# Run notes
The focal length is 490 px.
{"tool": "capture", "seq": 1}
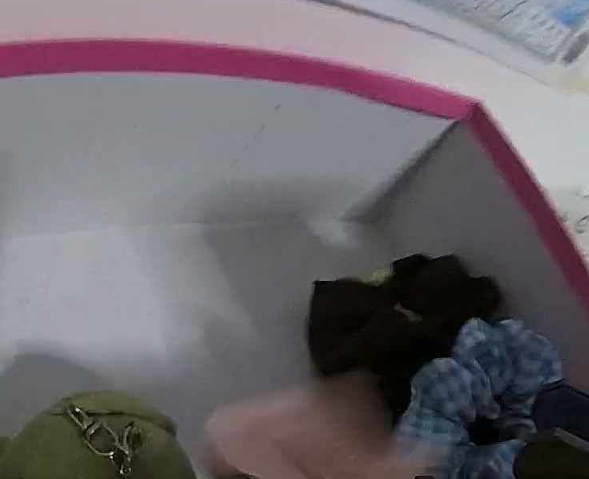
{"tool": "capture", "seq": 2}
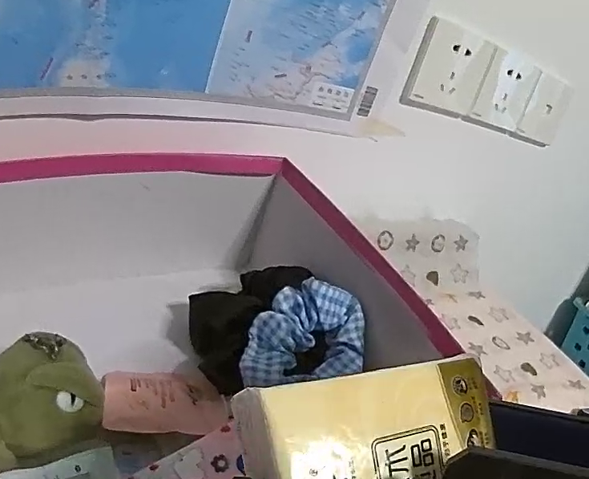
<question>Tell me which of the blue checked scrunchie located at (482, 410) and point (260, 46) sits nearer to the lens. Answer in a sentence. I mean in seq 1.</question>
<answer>The blue checked scrunchie located at (482, 410) is the nearer one.</answer>
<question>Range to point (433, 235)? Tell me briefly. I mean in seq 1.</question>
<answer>That's 26.5 centimetres.</answer>
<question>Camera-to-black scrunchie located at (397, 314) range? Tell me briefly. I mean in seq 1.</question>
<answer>That's 19.9 centimetres.</answer>
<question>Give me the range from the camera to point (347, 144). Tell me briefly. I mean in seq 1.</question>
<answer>Looks like 24.0 centimetres.</answer>
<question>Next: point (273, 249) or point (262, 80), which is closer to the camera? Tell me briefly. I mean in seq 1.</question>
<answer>Point (262, 80) is in front.</answer>
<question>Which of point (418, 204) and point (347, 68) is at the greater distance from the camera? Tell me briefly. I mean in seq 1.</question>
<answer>Point (418, 204), it's more distant.</answer>
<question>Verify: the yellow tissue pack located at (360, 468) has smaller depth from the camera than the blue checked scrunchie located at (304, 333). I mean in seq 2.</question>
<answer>Yes.</answer>
